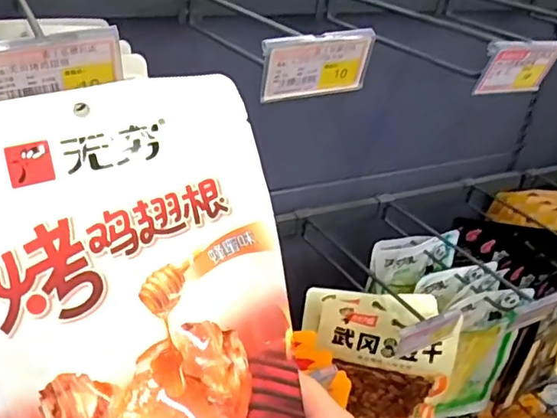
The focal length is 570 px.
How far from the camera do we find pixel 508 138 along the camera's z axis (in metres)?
0.955

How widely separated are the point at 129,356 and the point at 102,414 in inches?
1.11

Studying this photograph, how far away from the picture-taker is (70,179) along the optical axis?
26.5 centimetres

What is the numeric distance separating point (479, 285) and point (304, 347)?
0.956 ft

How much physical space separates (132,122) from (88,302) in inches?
3.53

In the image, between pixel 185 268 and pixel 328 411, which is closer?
pixel 185 268

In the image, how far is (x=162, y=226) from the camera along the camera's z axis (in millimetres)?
278

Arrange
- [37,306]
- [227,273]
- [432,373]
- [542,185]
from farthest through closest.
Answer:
[542,185] > [432,373] > [227,273] > [37,306]

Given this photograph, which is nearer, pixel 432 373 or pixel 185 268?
pixel 185 268

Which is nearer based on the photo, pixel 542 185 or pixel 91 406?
pixel 91 406

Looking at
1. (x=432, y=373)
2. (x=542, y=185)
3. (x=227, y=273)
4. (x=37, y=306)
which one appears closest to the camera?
(x=37, y=306)

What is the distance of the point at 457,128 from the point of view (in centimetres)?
87.0

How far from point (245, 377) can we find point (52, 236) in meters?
0.121

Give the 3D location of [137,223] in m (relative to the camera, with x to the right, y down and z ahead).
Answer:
(-0.068, 0.007, 0.271)

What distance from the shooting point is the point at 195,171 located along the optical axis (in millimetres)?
286

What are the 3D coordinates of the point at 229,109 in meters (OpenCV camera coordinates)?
(-0.026, -0.053, 0.300)

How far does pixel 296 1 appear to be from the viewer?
675 mm

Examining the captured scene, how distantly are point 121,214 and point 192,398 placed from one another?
0.315 feet

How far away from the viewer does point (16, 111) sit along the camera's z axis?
0.265 meters

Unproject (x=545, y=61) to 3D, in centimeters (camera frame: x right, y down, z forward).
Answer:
(21.9, -12.1, 47.9)

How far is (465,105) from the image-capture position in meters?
0.845

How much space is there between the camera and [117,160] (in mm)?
273

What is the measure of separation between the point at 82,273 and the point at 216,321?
0.235 ft
